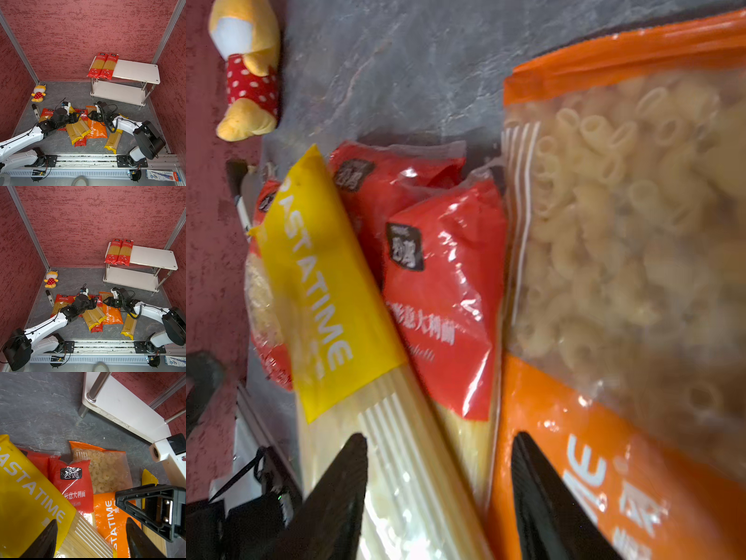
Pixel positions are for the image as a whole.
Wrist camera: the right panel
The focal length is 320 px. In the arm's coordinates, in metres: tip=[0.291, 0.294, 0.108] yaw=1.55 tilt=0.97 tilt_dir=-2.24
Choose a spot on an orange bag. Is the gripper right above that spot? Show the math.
Orange bag: at (671, 243)
Where the gripper would land: (536, 404)
Error right in the picture ~ 0.050 m
Error up in the picture ~ 0.059 m
Picture right, in the arm's axes = (cos(yaw), sin(yaw)) = (cos(1.55), sin(1.55)) = (0.021, 1.000)
Picture up, in the arm's axes = (-sin(yaw), cos(yaw)) = (-1.000, 0.021)
Move = error right * picture right + error up * picture up = 0.050 * (0.021, 1.000) + 0.059 * (-1.000, 0.021) = (-0.058, 0.051) m
Target = tip + move = (0.291, 0.294) + (-0.058, 0.051) = (0.233, 0.345) m
Length of the move = sqrt((-0.058)**2 + 0.051**2) = 0.077 m
Lined up (within 0.02 m)? 0.077 >= 0.02, so no
